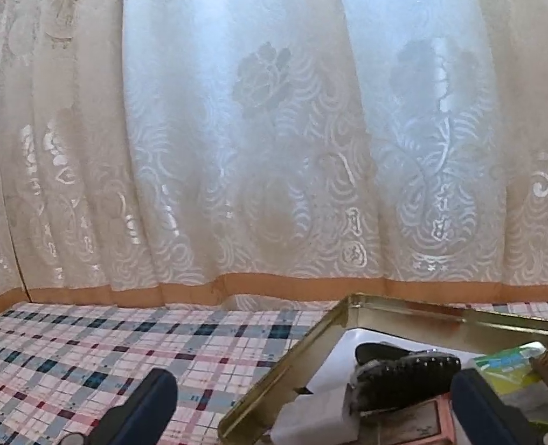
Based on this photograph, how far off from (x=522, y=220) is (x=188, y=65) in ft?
1.418

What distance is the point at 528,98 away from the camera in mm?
273

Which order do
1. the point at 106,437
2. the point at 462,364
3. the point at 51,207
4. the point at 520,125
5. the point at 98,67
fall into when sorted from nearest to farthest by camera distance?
the point at 106,437 < the point at 462,364 < the point at 520,125 < the point at 98,67 < the point at 51,207

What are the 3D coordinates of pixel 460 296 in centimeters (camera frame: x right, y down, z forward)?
(22.1, 8.2, 33.8)

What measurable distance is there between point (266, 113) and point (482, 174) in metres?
0.239

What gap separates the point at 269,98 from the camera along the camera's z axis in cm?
34.1

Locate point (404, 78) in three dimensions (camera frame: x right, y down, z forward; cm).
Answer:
(12.8, -15.4, 29.9)

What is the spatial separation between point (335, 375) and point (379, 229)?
175 millimetres

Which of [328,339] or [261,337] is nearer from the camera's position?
[328,339]

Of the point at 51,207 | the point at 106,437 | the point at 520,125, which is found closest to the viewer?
the point at 106,437

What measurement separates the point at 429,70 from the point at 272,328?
0.320m

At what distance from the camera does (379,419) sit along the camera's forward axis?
6.09 inches

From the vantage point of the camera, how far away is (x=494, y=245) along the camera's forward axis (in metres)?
0.313

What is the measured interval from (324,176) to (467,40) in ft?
0.716

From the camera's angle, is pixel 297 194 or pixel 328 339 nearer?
pixel 328 339

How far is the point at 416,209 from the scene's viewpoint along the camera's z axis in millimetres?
330

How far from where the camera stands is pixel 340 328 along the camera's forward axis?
11.14 inches

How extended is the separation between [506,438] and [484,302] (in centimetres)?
34.4

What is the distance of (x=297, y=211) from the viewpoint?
0.362 m

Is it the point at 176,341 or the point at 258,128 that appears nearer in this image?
the point at 176,341

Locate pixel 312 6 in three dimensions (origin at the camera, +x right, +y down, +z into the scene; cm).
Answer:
(3.2, -22.7, 28.8)

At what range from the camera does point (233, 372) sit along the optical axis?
271mm

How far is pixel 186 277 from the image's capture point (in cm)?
39.4
